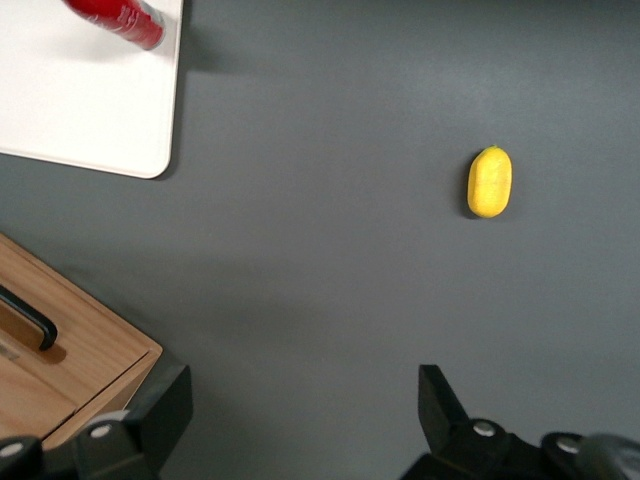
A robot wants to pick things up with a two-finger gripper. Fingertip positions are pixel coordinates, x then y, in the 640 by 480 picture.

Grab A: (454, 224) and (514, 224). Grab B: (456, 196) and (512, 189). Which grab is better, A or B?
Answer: B

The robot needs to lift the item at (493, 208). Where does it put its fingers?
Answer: [[451, 184], [518, 185]]

